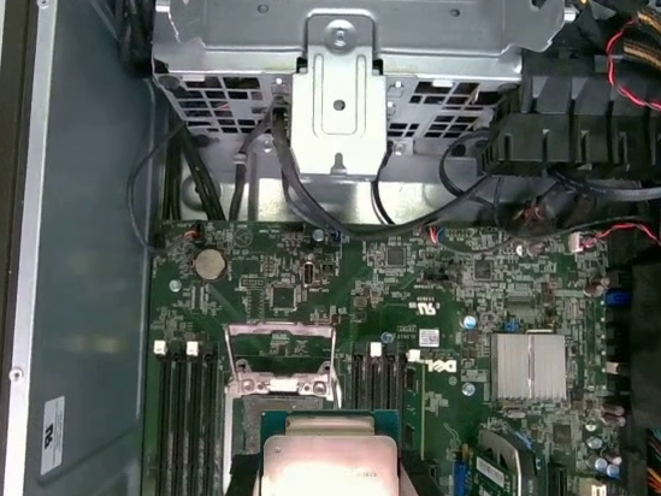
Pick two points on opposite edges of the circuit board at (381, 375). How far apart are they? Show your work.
Real span ≈ 30.0 cm
Opposite edges: (147, 368), (605, 383)
Span in the image = sqrt((605 - 147)^2 + (383 - 368)^2) = 458 px
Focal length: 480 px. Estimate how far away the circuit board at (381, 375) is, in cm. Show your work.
Distance from the camera = focal length * real span / span in the image = 480 * 30.0 / 458 = 31.4 cm
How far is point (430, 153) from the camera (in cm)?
34.4
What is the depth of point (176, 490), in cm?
30.5
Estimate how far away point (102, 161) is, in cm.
24.3
